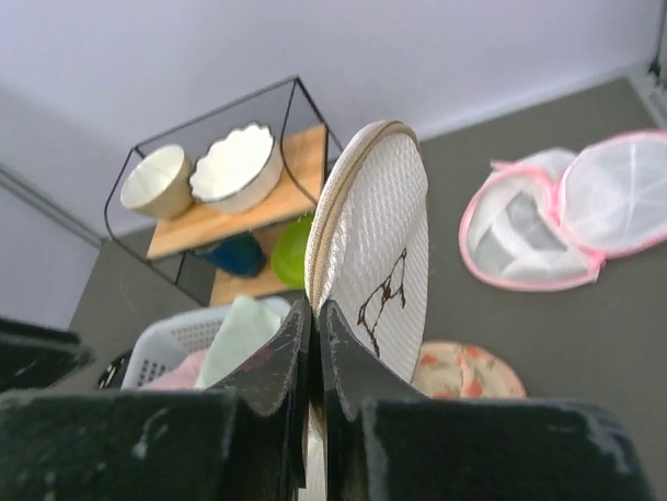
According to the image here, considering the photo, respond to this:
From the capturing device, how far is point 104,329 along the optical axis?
2.781 ft

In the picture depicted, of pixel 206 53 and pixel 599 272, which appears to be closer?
pixel 599 272

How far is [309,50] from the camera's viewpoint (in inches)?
26.19

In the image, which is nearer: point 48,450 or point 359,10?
point 48,450

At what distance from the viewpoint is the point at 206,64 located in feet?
2.264

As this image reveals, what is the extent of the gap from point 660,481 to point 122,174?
0.927 meters

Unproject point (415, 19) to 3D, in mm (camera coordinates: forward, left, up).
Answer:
(619, -119, 335)

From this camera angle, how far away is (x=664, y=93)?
618 mm

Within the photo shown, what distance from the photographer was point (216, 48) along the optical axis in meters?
0.668

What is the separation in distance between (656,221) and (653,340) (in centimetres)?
12.4

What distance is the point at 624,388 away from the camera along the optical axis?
0.430 meters

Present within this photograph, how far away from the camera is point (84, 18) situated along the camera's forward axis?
2.086ft

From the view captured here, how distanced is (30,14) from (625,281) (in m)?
0.892

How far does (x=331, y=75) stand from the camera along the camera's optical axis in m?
0.698

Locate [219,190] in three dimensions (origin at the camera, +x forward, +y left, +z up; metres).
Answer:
(0.558, 0.149, 0.079)

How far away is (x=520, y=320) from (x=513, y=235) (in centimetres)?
10.8

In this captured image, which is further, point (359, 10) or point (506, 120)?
point (506, 120)
